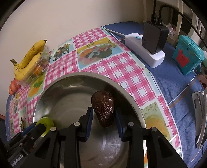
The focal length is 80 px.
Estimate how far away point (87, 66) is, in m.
0.176
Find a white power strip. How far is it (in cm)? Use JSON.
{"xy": [145, 49], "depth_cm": 14.6}
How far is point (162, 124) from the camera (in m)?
0.103
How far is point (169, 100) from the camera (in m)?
0.114
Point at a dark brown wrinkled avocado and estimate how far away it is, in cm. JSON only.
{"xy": [103, 107], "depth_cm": 10.7}
